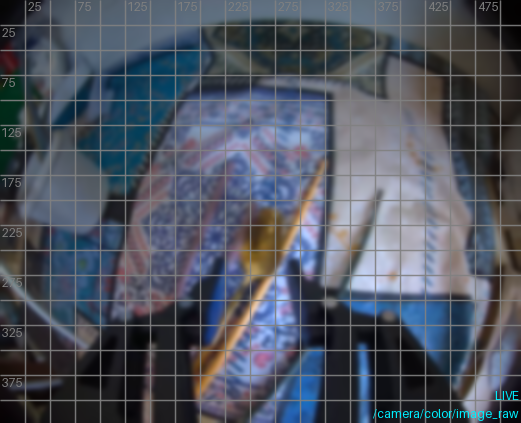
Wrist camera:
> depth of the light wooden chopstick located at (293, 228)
Measured from the camera, the light wooden chopstick located at (293, 228) is 14.3 centimeters away.
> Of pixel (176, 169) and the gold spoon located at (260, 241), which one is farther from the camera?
In terms of distance to the camera, between the gold spoon located at (260, 241) and pixel (176, 169) the larger belongs to pixel (176, 169).
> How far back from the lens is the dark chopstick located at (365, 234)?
The photo places the dark chopstick located at (365, 234) at a depth of 13.5 centimeters.
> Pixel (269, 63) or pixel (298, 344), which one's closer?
Comparing how far pixel (298, 344) and pixel (269, 63) are from the camera, the nearer is pixel (298, 344).
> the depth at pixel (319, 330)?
The distance between the lens and pixel (319, 330) is 6.5 centimeters.
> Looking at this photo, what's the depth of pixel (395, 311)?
The camera is separated from pixel (395, 311) by 11.4 centimeters.
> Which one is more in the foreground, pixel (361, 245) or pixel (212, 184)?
Measured from the camera, the closer of pixel (361, 245) and pixel (212, 184) is pixel (361, 245).
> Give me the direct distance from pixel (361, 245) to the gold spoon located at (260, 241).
A string stretched from pixel (361, 245) to the gold spoon located at (260, 241) would measure 7.5 centimeters.
